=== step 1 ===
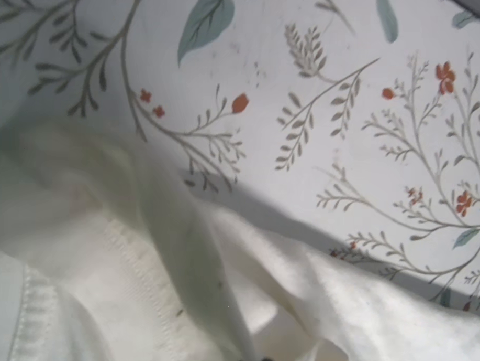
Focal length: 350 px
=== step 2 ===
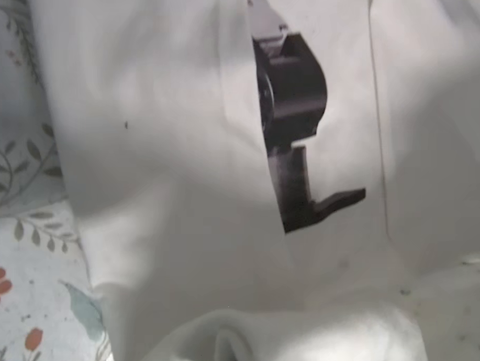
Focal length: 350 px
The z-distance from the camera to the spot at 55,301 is 0.160 m.
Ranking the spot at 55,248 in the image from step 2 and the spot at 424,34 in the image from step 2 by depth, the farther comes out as the spot at 424,34 in the image from step 2.
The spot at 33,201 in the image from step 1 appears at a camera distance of 0.111 m.
